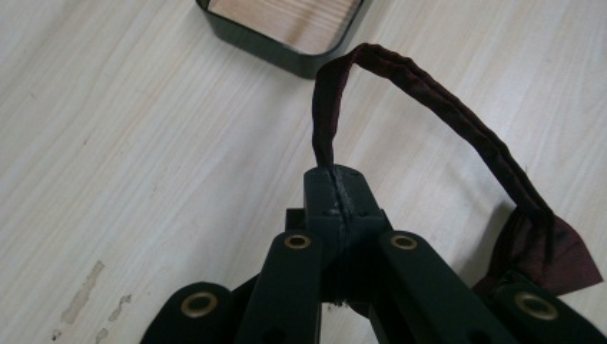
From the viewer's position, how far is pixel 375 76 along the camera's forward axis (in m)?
0.21

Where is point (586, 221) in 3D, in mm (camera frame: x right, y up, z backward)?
(172, -30, -188)

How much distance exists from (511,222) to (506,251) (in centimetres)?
1.8

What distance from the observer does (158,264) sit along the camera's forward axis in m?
0.19

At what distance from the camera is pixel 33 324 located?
0.598 ft

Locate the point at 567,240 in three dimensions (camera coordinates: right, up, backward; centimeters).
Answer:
(15.1, -3.9, -17.7)

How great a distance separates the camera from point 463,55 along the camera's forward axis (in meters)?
0.21

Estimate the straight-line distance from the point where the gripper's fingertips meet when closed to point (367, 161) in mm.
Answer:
90

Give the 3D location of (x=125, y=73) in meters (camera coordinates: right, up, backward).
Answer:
(-0.121, 0.067, -0.210)

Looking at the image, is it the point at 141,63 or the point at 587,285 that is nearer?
the point at 587,285

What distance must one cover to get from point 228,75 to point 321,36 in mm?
67

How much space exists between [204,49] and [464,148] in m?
0.18

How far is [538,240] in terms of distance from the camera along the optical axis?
17.8 cm

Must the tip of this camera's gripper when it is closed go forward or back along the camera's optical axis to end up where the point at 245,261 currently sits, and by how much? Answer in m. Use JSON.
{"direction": "forward", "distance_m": 0.074}

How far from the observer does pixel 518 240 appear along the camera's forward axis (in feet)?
0.59

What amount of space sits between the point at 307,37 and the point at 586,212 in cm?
20.5

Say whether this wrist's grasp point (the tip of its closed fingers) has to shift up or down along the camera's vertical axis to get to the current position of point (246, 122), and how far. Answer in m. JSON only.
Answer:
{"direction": "up", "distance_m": 0.040}

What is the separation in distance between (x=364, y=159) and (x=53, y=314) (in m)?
0.21

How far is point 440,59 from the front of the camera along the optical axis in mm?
209

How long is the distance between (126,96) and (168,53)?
40 millimetres

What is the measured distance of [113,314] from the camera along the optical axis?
18.3cm

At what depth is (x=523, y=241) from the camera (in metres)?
0.18

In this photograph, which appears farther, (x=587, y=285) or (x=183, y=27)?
(x=183, y=27)

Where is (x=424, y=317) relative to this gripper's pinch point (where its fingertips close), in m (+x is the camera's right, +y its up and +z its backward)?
(0.011, -0.017, 0.062)

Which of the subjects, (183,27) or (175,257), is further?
(183,27)
